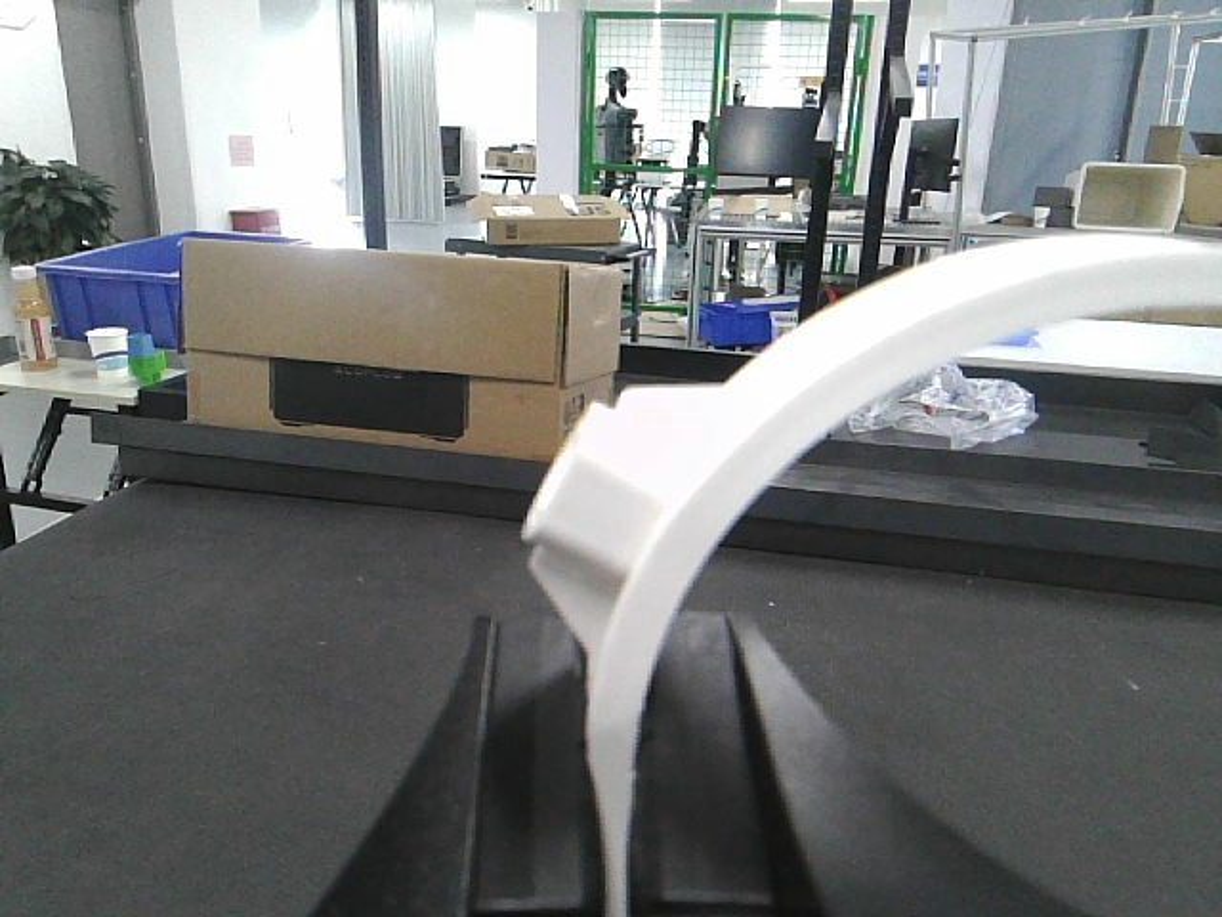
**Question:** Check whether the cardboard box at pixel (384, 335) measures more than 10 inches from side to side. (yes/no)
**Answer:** No

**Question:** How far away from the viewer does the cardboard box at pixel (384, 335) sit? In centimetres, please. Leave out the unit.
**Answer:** 103.8

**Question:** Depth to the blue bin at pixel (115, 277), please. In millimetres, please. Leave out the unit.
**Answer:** 1704

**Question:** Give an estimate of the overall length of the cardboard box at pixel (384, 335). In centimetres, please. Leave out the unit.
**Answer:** 50.2

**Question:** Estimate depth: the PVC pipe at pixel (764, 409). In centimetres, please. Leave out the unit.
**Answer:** 8.9

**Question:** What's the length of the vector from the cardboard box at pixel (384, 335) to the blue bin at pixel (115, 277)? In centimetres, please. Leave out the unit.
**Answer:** 93.9

